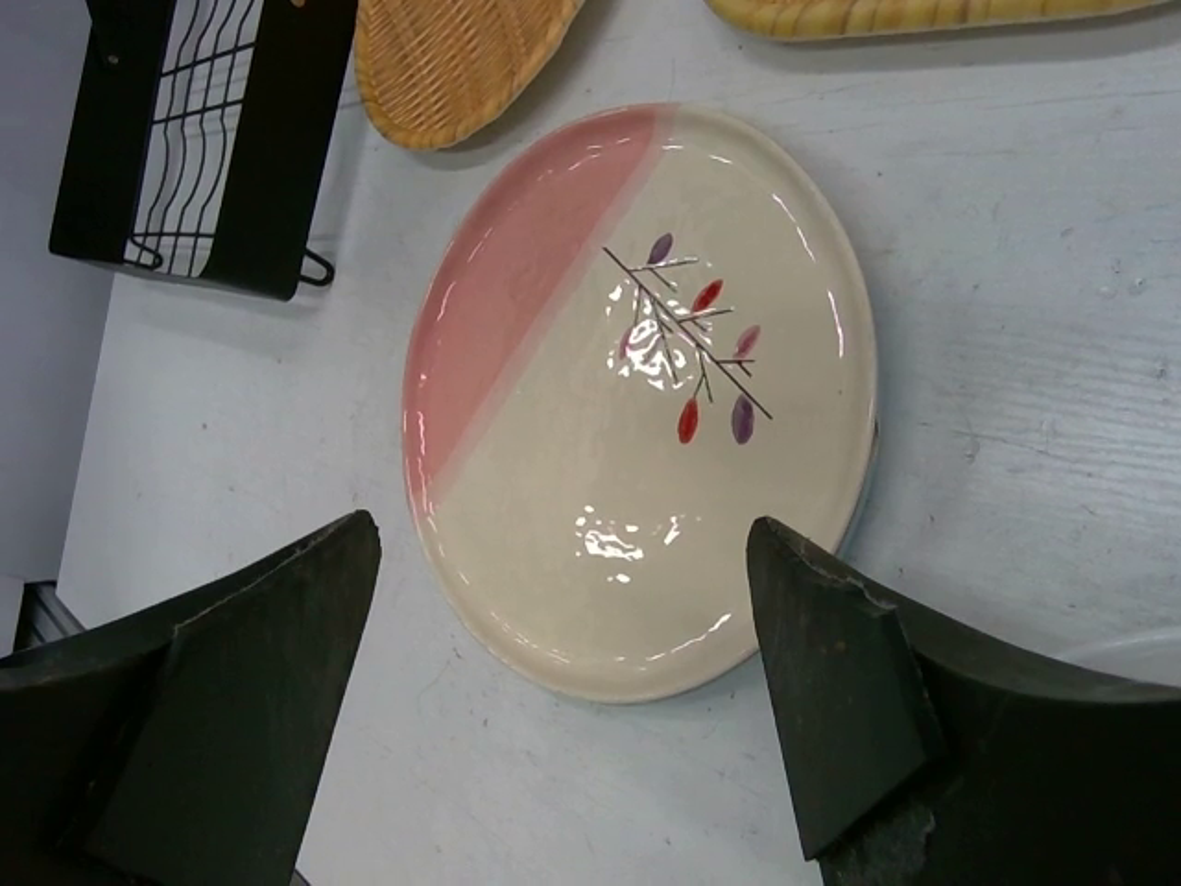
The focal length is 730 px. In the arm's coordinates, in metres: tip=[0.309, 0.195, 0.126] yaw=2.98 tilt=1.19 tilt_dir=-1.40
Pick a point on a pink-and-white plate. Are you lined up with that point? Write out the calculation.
Pink-and-white plate: pixel (628, 388)
Where the gripper would land if lowered straight down: (787, 554)
Gap right in the image ≈ -0.047 m
Gap up in the image ≈ 0.058 m
Image right, in the arm's axes = (cos(yaw), sin(yaw)) = (cos(2.98), sin(2.98)) = (-0.987, 0.161)
Image up, in the arm's axes = (-sin(yaw), cos(yaw)) = (-0.161, -0.987)
Move = gap right × image right + gap up × image up = -0.047 × (-0.987, 0.161) + 0.058 × (-0.161, -0.987) = (0.037, -0.065) m
Goal = tip + move = (0.309, 0.195) + (0.037, -0.065) = (0.346, 0.130) m
Distance to move = √(0.037² + (-0.065)²) = 0.075 m
Lined up (within 0.02 m)? 0.075 ≥ 0.02, so no
